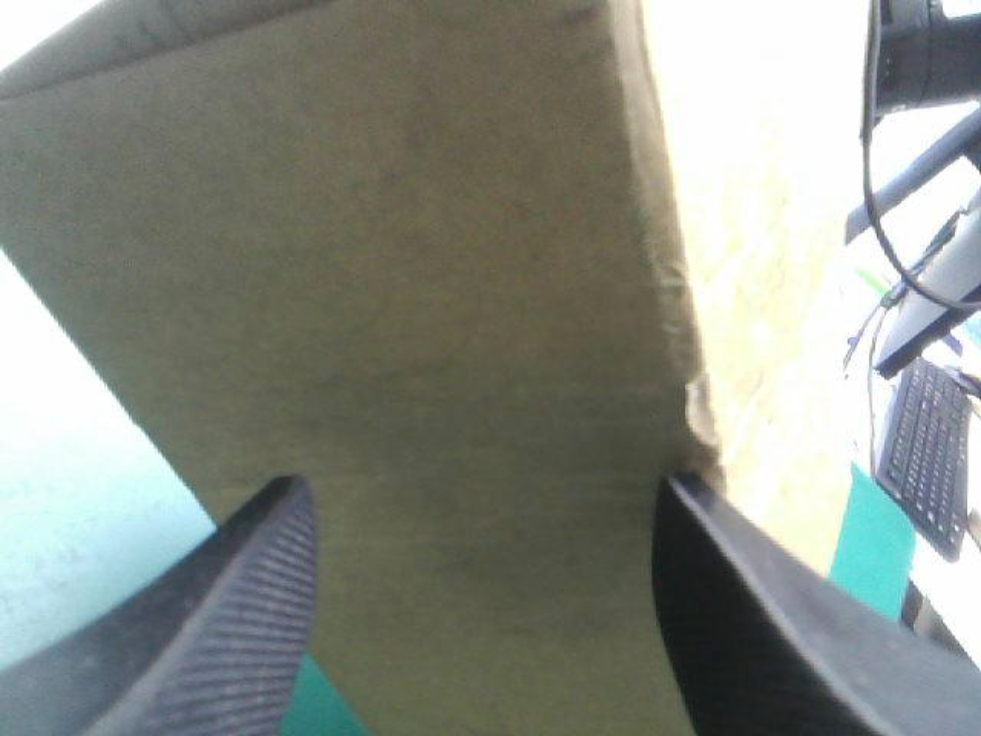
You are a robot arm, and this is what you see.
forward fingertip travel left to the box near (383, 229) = 0.5 cm
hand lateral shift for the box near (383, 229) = 1.6 cm to the left
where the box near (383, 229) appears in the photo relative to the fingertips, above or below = above
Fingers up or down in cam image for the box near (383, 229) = up
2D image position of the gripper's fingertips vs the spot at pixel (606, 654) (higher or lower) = higher
